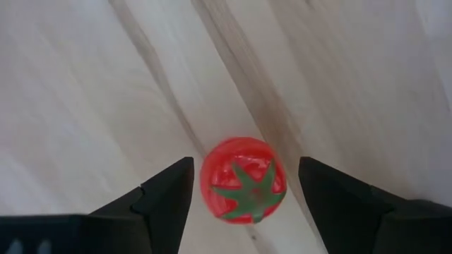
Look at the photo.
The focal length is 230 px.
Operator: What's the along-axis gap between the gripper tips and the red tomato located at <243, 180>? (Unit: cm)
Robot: around 1.3 cm
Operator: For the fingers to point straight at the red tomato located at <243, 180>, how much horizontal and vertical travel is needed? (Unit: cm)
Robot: 0.2 cm left, then 1.5 cm down
